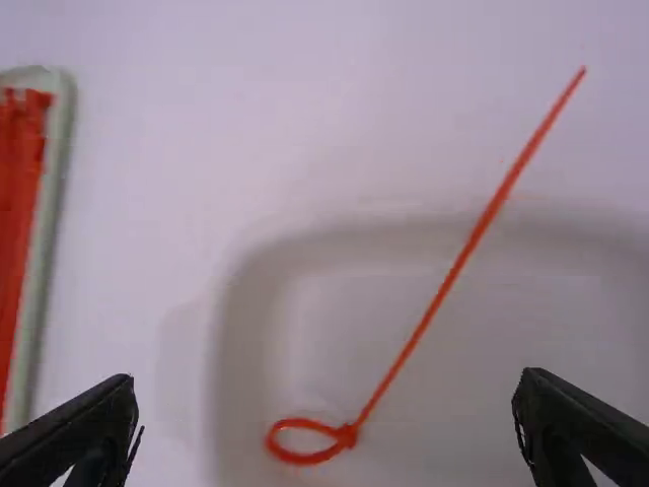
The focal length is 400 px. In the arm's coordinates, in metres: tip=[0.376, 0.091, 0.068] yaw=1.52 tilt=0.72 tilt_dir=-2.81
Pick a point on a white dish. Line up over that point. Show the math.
White dish: at (234, 303)
Going straight down, the gripper lands at: (394, 363)
Offset right in the image ≈ -0.066 m
Offset up in the image ≈ 0.028 m
Image right, in the arm's axes = (cos(yaw), sin(yaw)) = (cos(1.52), sin(1.52)) = (0.051, 0.999)
Image up, in the arm's axes = (-sin(yaw), cos(yaw)) = (-0.999, 0.051)
Move = offset right × image right + offset up × image up = -0.066 × (0.051, 0.999) + 0.028 × (-0.999, 0.051) = (-0.031, -0.065) m
Goal = tip + move = (0.376, 0.091) + (-0.031, -0.065) = (0.345, 0.026) m
Length of the move = √((-0.031)² + (-0.065)²) = 0.072 m
Already lined up (within 0.02 m)? 0.072 ≥ 0.02, so no
